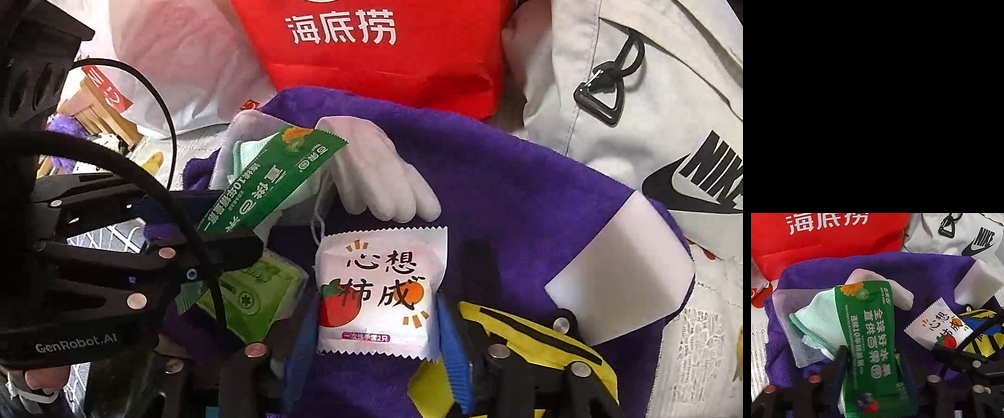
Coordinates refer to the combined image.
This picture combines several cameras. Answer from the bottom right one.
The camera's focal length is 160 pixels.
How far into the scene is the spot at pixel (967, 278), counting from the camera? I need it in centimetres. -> About 20.3cm from the camera.
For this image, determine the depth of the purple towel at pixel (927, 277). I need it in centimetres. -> Approximately 24.2cm.
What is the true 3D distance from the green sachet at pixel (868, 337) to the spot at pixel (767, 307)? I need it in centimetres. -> About 15.4cm, straight-line.
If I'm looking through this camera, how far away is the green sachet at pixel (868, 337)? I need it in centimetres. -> Depth: 12.6cm.
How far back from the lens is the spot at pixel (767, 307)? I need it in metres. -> Around 0.173m.
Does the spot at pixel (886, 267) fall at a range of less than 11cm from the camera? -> No.
